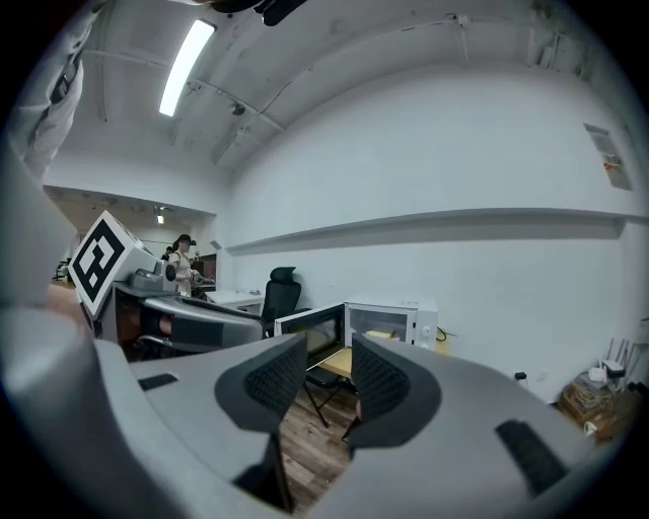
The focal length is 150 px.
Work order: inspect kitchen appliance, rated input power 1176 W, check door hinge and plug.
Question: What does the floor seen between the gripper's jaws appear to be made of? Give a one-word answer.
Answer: Wood

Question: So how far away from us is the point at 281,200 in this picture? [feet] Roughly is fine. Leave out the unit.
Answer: 5

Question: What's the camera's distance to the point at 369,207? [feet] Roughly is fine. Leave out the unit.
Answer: 3

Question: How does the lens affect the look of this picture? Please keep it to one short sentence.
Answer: It gives a wide fisheye view with curved lines and dark corners.

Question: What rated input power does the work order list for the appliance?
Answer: 1176 W

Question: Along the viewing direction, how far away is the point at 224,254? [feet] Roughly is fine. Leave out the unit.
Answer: 8

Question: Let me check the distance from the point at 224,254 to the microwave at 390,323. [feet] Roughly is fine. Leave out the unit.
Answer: 9

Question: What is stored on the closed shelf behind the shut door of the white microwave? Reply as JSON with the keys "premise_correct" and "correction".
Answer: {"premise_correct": false, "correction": "The microwave's door is open, not shut."}

